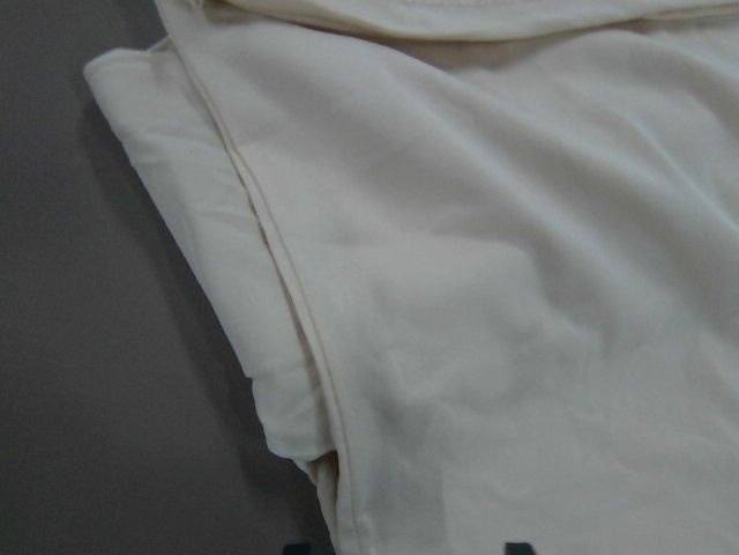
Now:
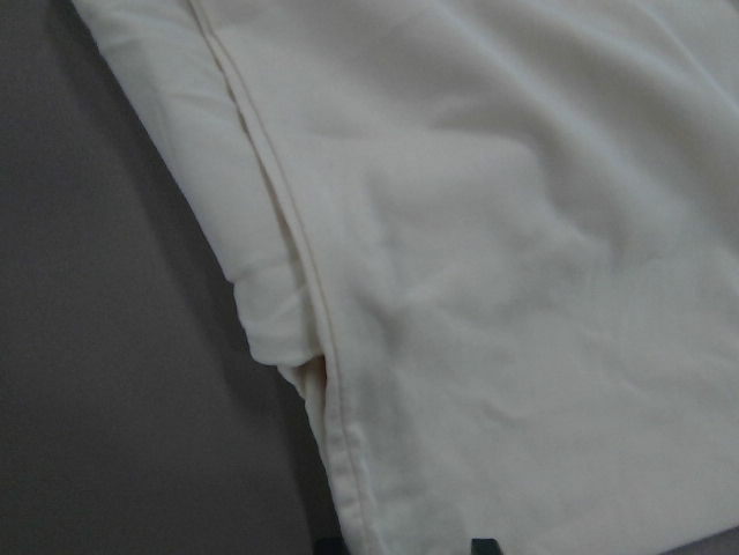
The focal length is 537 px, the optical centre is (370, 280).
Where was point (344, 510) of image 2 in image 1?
out of view
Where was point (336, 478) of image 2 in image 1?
out of view
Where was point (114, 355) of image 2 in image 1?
[134, 445]
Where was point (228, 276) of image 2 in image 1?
[247, 374]
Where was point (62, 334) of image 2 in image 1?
[87, 425]
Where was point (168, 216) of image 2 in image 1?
[187, 313]
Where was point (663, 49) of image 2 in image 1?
[647, 156]
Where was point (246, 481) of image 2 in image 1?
out of view
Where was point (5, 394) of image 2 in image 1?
[31, 482]
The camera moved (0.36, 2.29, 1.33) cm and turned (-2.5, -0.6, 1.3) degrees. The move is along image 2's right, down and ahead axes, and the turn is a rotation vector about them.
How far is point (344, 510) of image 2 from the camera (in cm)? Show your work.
Match in image 1: out of view, so can't triangulate
Estimated depth ~ 14.6 cm
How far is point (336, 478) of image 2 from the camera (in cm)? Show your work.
Match in image 1: out of view, so can't triangulate
Estimated depth ~ 14.7 cm
